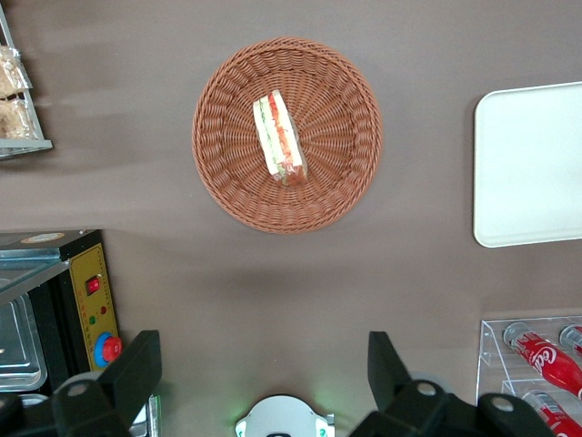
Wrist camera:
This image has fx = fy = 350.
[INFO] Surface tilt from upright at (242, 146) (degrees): 90
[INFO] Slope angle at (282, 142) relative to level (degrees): 41
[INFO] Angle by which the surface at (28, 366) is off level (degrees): 7
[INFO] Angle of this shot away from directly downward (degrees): 13
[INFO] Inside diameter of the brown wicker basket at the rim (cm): 27
